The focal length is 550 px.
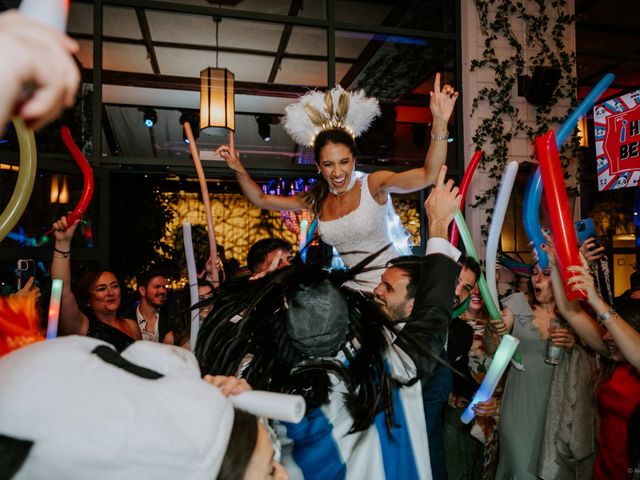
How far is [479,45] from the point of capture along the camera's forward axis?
576 centimetres

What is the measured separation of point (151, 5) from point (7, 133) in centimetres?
188

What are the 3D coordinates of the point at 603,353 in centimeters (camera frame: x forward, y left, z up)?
(268, -138, -55)

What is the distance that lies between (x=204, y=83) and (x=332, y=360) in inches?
153

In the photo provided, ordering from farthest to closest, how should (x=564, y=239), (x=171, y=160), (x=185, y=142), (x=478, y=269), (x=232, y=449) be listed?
(x=185, y=142) → (x=171, y=160) → (x=478, y=269) → (x=564, y=239) → (x=232, y=449)

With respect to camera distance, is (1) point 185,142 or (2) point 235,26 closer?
(2) point 235,26

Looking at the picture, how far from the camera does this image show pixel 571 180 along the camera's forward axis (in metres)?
5.82

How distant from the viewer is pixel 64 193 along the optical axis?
4.20 meters

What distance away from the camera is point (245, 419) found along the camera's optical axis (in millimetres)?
984

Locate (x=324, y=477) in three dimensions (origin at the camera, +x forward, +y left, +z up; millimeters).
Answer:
(1391, -11, -598)

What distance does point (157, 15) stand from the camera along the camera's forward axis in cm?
545

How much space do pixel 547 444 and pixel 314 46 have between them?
176 inches

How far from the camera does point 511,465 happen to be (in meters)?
2.92

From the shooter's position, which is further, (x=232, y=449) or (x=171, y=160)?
(x=171, y=160)

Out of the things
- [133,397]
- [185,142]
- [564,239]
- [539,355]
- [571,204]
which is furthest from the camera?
[185,142]

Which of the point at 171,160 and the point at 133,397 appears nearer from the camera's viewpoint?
the point at 133,397

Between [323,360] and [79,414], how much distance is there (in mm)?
877

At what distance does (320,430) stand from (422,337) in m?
0.38

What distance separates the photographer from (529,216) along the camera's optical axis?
2434 millimetres

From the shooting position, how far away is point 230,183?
1130cm

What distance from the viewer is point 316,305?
144 cm

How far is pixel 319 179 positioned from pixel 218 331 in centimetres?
228

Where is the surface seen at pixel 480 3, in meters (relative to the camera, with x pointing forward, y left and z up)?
(5.72, -1.66, 2.45)
